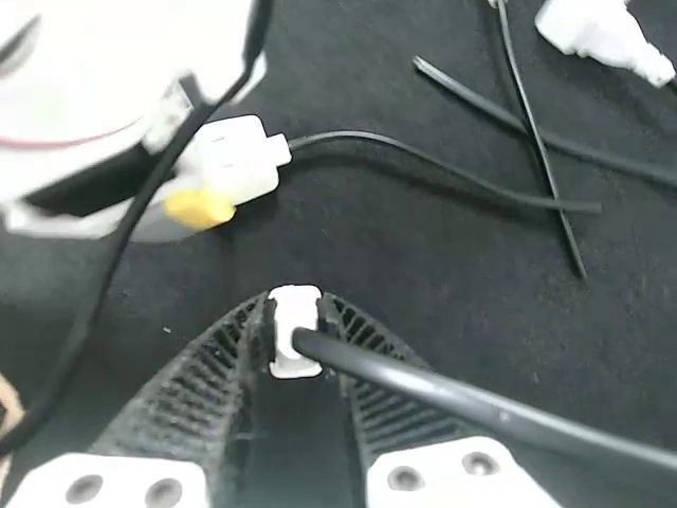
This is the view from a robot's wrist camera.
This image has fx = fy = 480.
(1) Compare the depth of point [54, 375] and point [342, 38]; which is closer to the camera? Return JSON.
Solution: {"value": "point [54, 375]"}
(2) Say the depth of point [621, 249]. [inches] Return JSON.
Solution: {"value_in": 8}
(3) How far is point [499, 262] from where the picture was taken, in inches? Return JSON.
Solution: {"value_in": 8}
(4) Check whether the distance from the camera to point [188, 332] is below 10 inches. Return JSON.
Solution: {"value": true}
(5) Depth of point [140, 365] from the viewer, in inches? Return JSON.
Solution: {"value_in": 7}
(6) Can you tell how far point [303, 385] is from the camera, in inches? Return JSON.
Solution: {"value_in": 7}
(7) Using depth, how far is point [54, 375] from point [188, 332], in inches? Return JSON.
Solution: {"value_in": 2}
